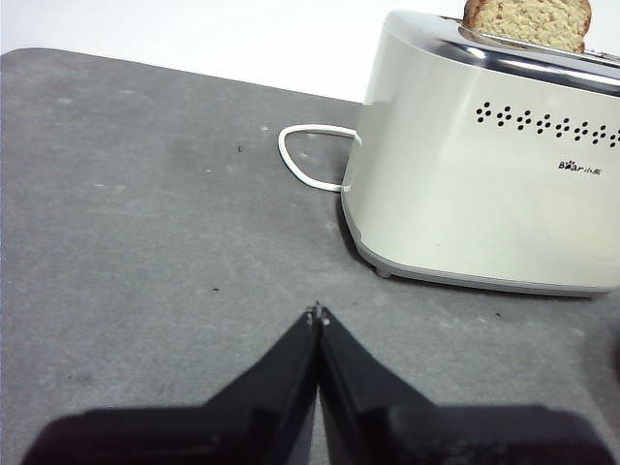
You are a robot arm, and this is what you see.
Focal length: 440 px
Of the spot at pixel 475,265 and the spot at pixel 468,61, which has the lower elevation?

The spot at pixel 475,265.

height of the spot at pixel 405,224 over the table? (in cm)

~5.9 cm.

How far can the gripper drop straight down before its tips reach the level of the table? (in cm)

~12.6 cm.

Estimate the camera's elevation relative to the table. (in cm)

~21.6 cm.

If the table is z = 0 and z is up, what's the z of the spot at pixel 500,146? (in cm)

~13.0 cm.

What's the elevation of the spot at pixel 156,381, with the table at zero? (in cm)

~0.0 cm.

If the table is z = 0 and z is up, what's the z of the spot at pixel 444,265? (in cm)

~3.1 cm.

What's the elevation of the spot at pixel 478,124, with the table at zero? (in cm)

~14.1 cm.

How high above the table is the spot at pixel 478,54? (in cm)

~17.9 cm.

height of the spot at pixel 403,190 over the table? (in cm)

~8.3 cm.

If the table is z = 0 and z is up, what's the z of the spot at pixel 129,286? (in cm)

~0.0 cm.

